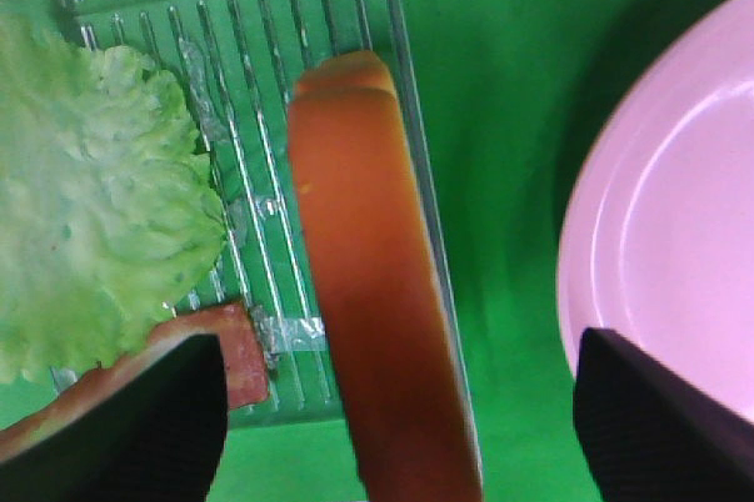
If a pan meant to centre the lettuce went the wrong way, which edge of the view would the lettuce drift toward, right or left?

Left

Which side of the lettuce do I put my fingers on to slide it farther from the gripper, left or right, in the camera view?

Right

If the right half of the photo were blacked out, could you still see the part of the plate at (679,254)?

No

